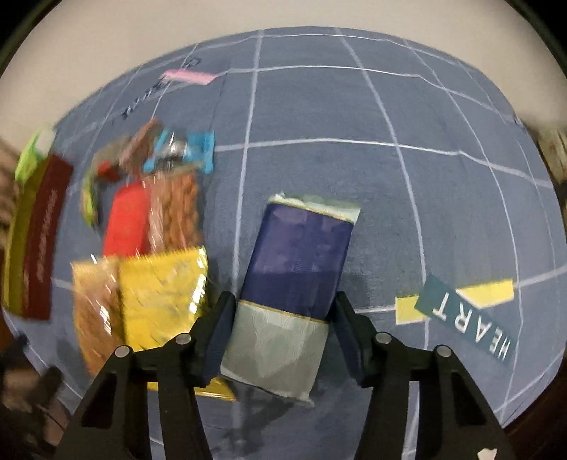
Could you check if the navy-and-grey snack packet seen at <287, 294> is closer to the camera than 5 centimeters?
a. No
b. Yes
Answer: a
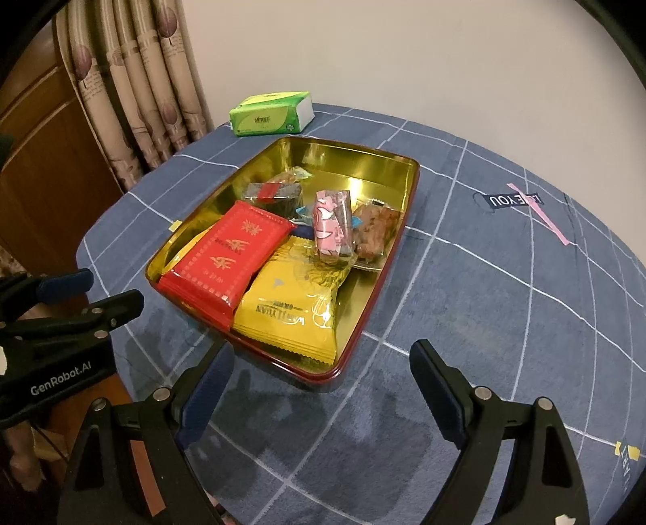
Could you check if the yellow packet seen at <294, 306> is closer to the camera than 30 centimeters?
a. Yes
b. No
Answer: a
